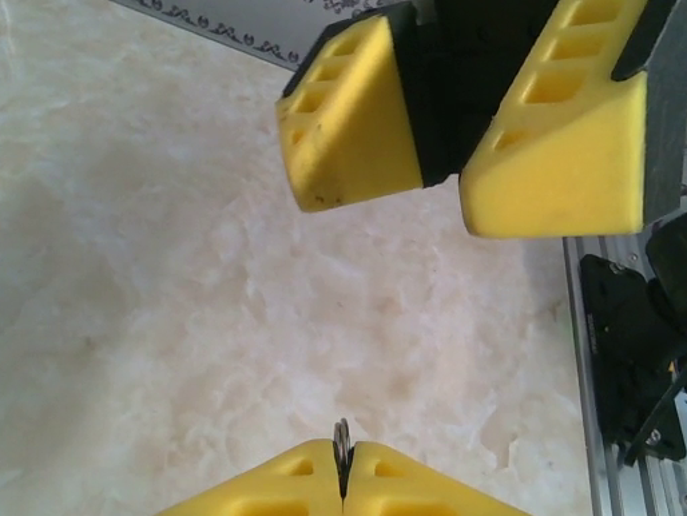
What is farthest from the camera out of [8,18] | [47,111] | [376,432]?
[8,18]

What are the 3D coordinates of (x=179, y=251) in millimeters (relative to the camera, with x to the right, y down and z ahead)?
(-122, -4, 391)

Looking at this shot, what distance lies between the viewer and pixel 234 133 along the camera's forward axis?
494mm

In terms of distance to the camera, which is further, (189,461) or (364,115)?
(189,461)

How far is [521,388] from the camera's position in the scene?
0.41 m

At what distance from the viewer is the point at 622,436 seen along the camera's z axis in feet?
1.29

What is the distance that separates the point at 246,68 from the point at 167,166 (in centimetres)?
17.9

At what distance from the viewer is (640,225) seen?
0.366 feet

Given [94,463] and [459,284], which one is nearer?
[94,463]

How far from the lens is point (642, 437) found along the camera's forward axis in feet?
1.28

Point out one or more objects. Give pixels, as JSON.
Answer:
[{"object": "small wire ring", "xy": [341, 439]}]

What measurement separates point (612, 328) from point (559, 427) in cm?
11.0

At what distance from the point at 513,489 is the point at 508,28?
0.30 metres

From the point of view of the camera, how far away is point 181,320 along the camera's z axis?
0.36 m

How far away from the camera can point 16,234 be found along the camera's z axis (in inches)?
14.15

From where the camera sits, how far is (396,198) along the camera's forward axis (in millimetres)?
503

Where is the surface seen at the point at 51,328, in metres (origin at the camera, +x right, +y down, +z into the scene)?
(-0.184, 0.044, 0.326)

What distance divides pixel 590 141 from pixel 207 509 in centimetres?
9.2
